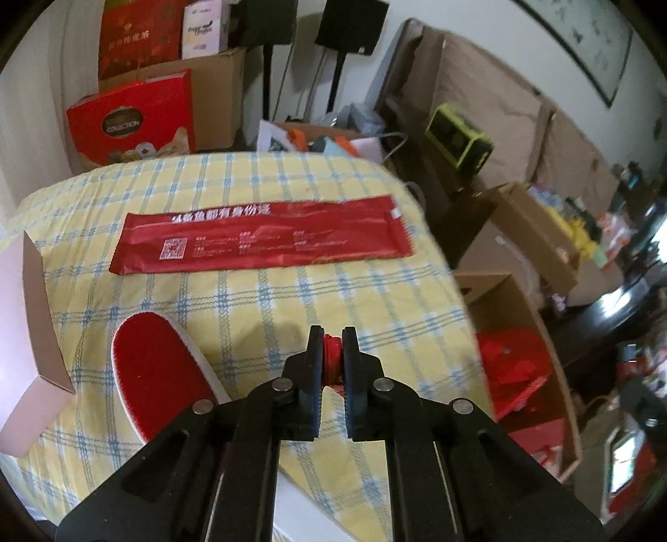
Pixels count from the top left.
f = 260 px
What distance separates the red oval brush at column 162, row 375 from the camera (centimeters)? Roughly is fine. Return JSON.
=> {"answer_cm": 10}
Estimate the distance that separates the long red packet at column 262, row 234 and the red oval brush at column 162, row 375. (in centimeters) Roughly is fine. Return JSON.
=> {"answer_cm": 13}
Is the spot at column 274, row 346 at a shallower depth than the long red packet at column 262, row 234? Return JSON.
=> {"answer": true}
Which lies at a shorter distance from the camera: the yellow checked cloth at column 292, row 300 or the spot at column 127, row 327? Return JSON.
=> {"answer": "spot at column 127, row 327"}
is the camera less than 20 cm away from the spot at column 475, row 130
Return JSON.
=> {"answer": false}
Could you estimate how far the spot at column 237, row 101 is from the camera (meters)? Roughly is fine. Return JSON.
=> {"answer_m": 0.59}
